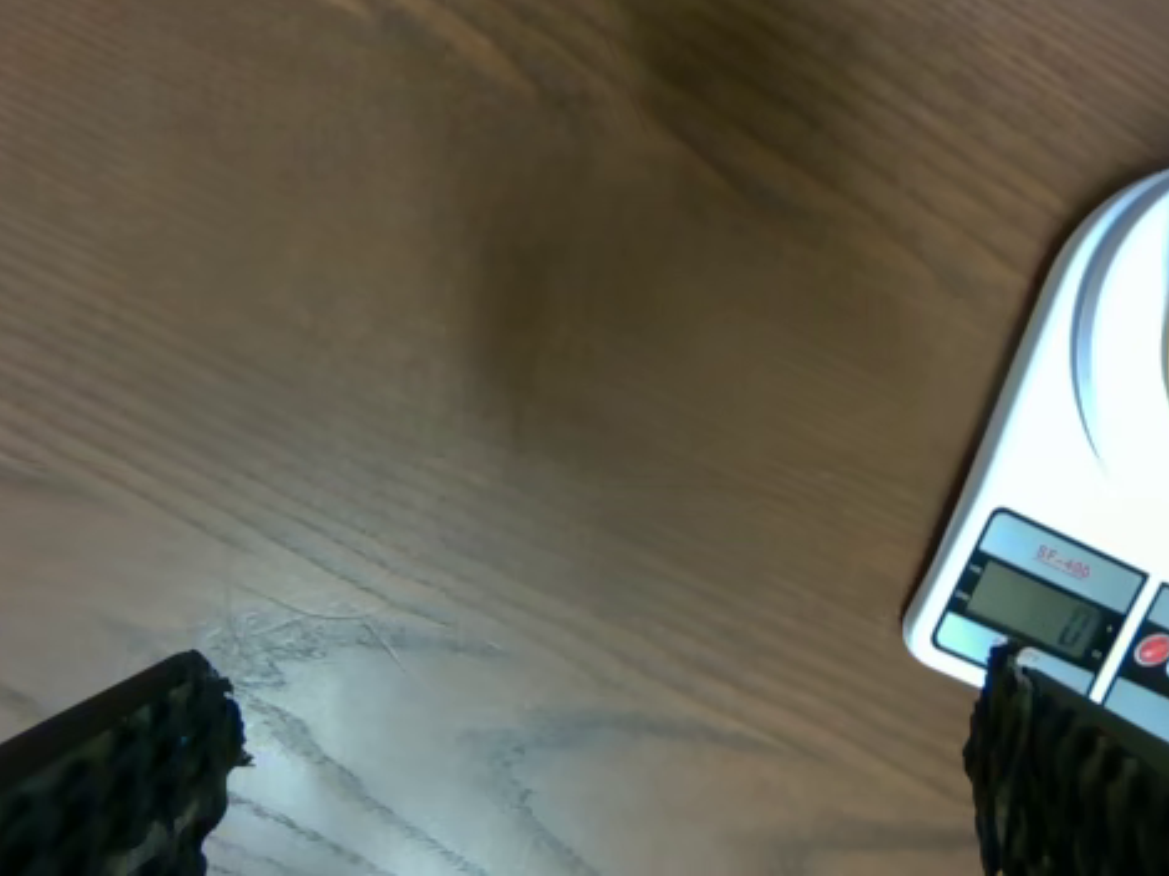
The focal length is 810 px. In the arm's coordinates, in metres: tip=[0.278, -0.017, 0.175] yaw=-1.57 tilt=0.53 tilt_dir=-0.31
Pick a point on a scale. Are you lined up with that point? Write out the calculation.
Scale: at (1155, 573)
Where the gripper would land: (512, 550)
Gap right in the picture ≈ 0.231 m
Gap up in the picture ≈ -0.009 m
Picture right, in the arm's axes = (cos(yaw), sin(yaw)) = (cos(-1.57), sin(-1.57)) = (0.001, -1.000)
Picture up, in the arm's axes = (-sin(yaw), cos(yaw)) = (1.000, 0.001)
Move = gap right * picture right + gap up * picture up = 0.231 * (0.001, -1.000) + (-0.009) * (1.000, 0.001) = (-0.009, -0.231) m
Target = tip + move = (0.278, -0.017) + (-0.009, -0.231) = (0.269, -0.248) m
Distance to move = sqrt((-0.009)^2 + (-0.231)^2) = 0.231 m
Lined up (within 0.02 m)? 0.231 >= 0.02, so no
